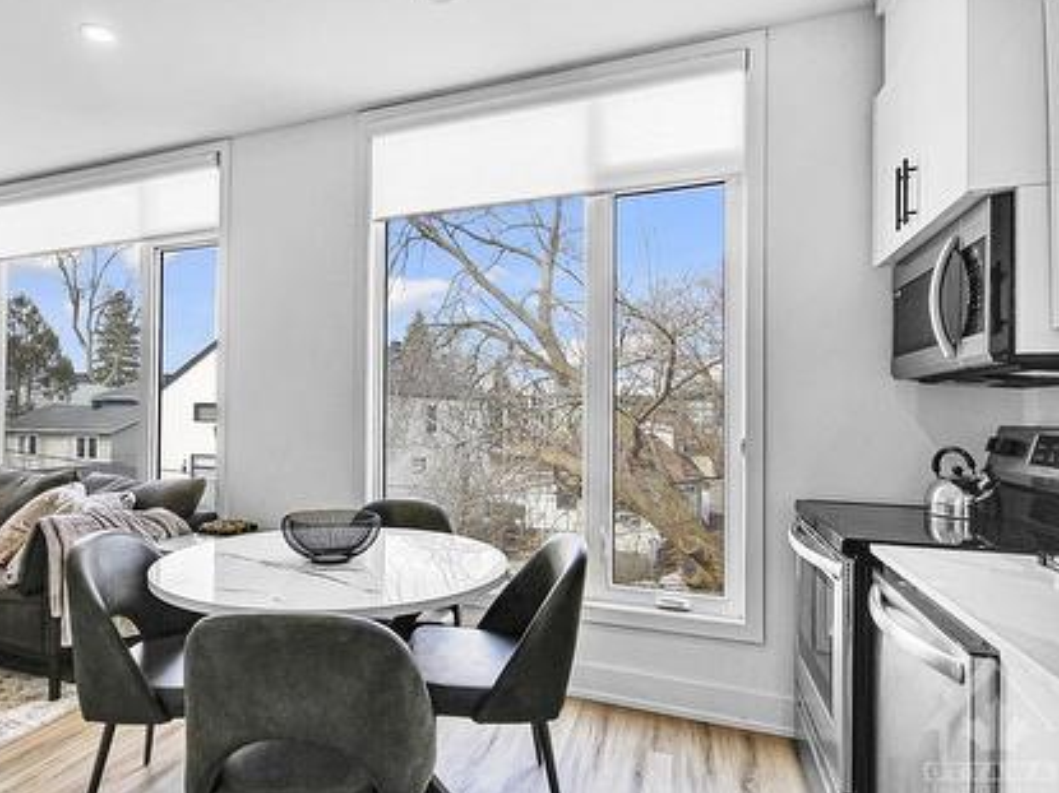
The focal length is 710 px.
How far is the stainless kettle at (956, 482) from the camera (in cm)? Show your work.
Endpoints: (960, 446), (960, 519)
Real size ≈ 21.3 cm
Size in the image = 519 − 446 = 73 px
Depth = focal length × real size ÷ size in the image = 710 × 21.3 ÷ 73 = 207.2 cm
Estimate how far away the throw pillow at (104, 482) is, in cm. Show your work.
Endpoints: (81, 484), (134, 478)
Real size ≈ 28.5 cm
Size in the image = √((134 − 81)² + (484 − 478)²) = 53 px
Depth = focal length × real size ÷ size in the image = 710 × 28.5 ÷ 53 = 381.8 cm
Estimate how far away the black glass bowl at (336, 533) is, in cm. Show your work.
Endpoints: (280, 527), (381, 527)
Real size ≈ 28.8 cm
Size in the image = 381 − 280 = 101 px
Depth = focal length × real size ÷ size in the image = 710 × 28.8 ÷ 101 = 202.5 cm
